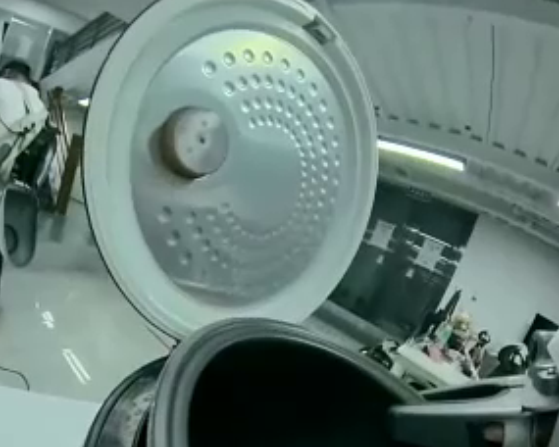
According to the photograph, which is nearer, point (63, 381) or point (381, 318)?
point (63, 381)

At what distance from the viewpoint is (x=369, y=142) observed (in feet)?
0.980

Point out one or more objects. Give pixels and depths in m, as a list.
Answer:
- pot [220,181]: 0.202 m

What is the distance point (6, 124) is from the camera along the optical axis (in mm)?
1160

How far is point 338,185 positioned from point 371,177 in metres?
0.041

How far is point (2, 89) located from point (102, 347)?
1.677 meters

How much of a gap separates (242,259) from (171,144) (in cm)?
10.1

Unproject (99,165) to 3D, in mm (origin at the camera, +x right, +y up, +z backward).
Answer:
(-86, 33, -132)

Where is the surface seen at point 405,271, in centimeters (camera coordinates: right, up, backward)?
(207.7, -70.4, -502.0)

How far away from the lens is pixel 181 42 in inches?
6.35

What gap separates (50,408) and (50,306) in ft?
6.513

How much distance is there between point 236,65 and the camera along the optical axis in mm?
195

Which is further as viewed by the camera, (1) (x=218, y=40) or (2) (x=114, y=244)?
(1) (x=218, y=40)

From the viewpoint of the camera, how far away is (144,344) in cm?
180.6

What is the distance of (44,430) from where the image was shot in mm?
220

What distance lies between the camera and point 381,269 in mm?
5203

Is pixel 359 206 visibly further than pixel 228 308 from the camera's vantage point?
Yes

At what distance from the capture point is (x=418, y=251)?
4.985 m
